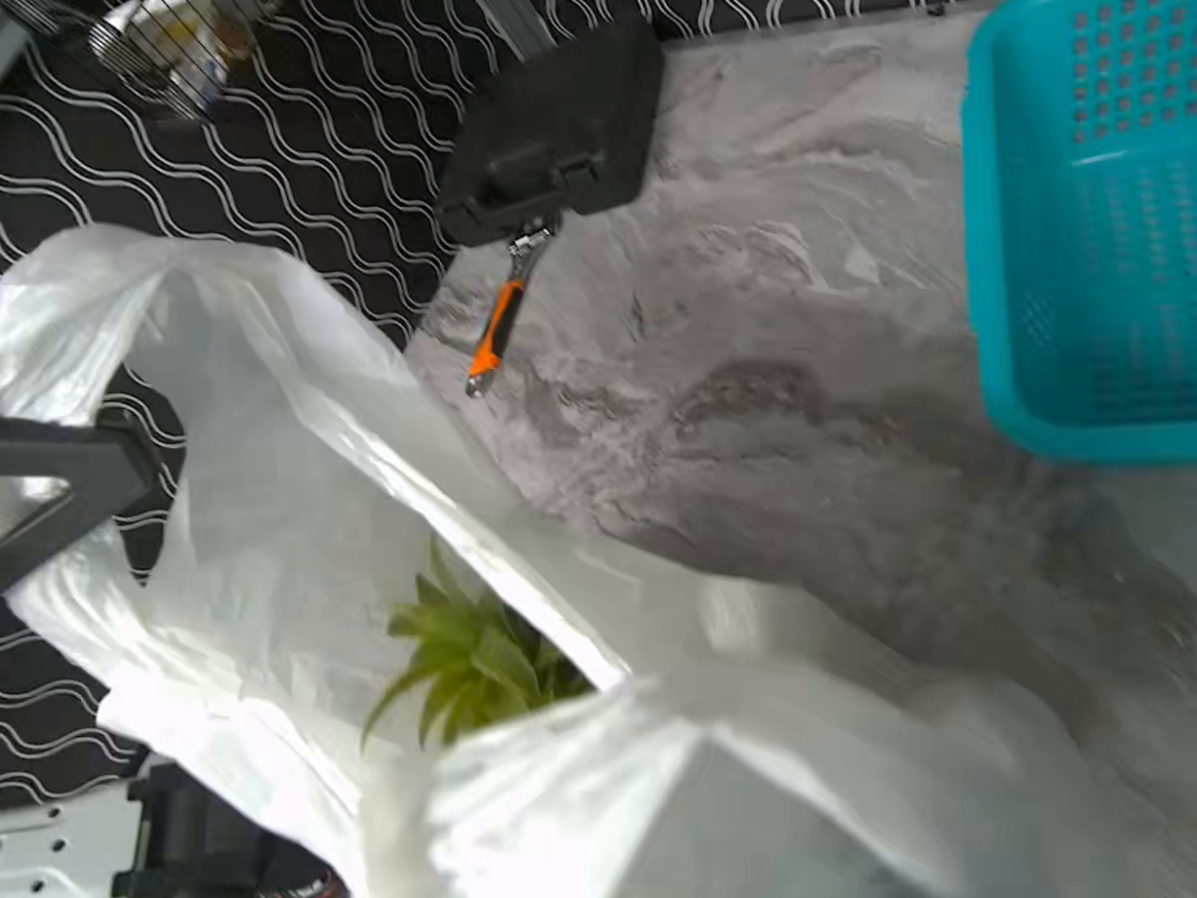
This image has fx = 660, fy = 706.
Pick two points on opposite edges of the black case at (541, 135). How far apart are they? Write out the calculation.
Actual size ~ 24.2 cm
Opposite edges: (448, 164), (658, 99)
Size in the image = sqrt((658 - 448)**2 + (164 - 99)**2) = 220 px
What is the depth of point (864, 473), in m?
0.417
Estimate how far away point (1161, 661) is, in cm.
30.9
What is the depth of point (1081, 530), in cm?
34.6
